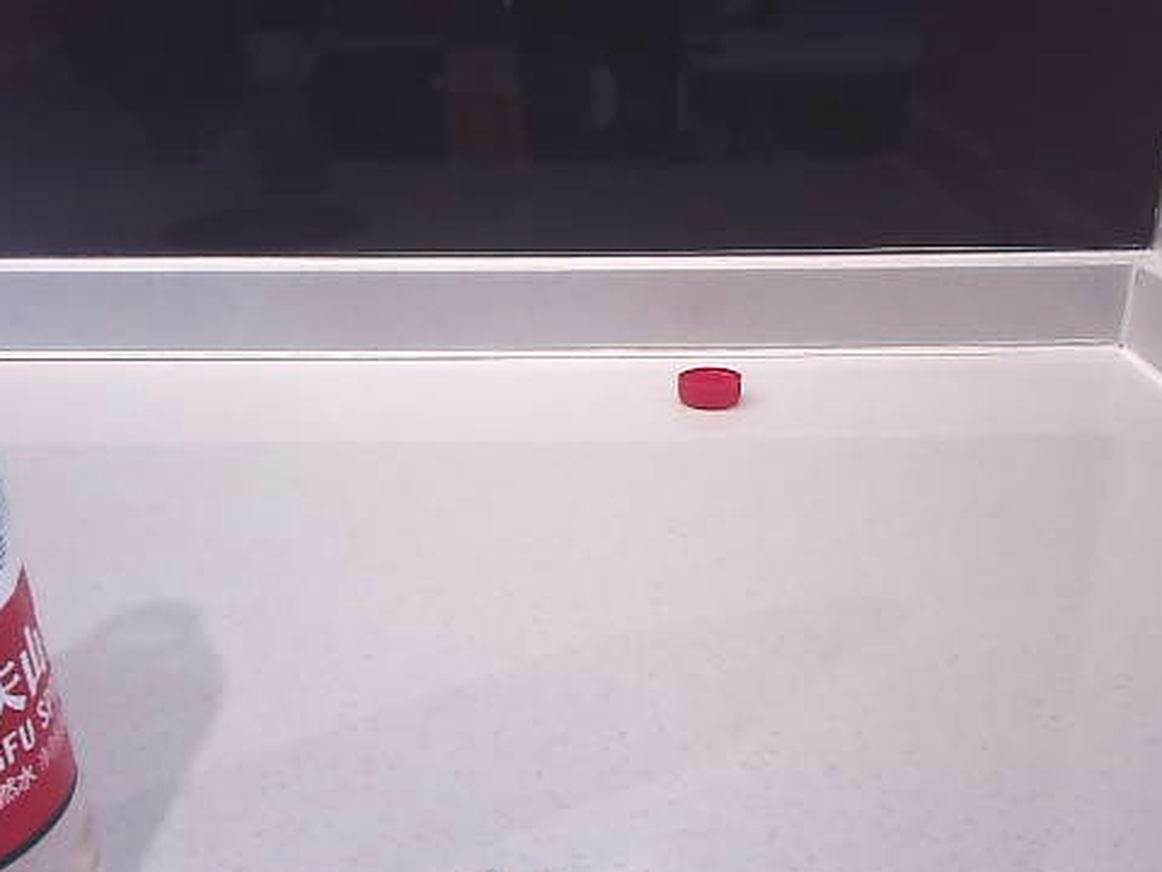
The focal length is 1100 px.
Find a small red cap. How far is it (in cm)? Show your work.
Position in the image: (710, 388)
Opposite edges: (679, 388), (739, 388)
Span in the image = 739 - 679 = 60 px
True span: about 3.1 cm
Depth = focal length * true span / span in the image = 1100 * 3.1 / 60 = 56.8 cm
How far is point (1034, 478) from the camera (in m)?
0.483
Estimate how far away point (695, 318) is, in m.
0.643
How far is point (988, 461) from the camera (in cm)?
50.0
